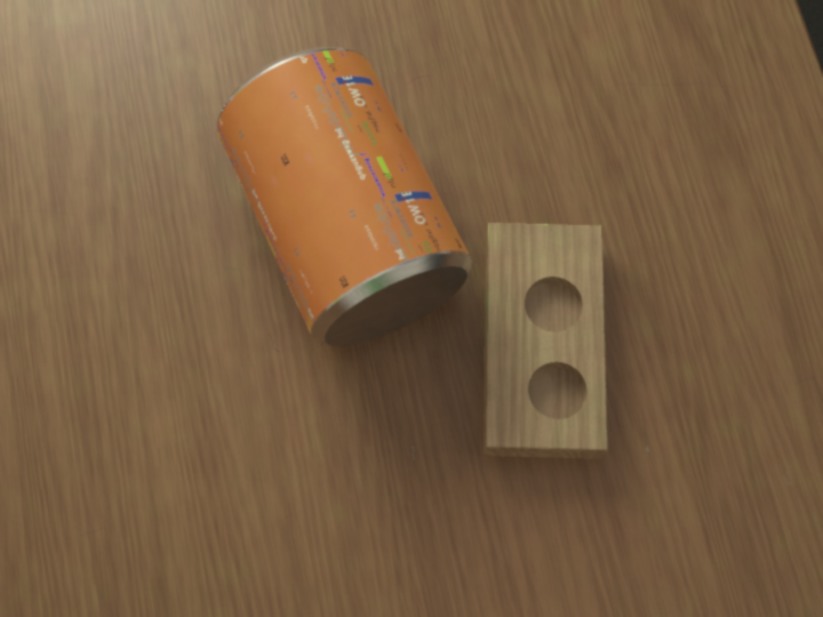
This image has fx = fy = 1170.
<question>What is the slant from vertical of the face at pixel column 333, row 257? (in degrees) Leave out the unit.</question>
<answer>61</answer>
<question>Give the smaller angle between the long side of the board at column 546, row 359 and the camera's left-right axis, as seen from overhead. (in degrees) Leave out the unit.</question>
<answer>88</answer>
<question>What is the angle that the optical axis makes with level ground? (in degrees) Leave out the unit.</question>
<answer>72</answer>
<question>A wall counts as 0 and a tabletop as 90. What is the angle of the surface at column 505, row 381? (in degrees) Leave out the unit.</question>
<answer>90</answer>
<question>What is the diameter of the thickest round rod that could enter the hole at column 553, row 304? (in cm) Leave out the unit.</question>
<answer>2.5</answer>
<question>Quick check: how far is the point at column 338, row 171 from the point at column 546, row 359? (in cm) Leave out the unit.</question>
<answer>12.0</answer>
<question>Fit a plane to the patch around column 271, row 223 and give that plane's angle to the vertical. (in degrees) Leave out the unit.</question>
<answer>24</answer>
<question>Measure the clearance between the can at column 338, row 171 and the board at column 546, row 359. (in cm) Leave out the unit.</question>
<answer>1.1</answer>
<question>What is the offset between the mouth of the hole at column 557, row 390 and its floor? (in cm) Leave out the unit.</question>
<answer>1.0</answer>
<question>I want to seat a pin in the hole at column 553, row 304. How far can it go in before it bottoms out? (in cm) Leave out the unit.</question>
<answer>0.8</answer>
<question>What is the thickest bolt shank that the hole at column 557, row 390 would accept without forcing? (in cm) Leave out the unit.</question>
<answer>2.5</answer>
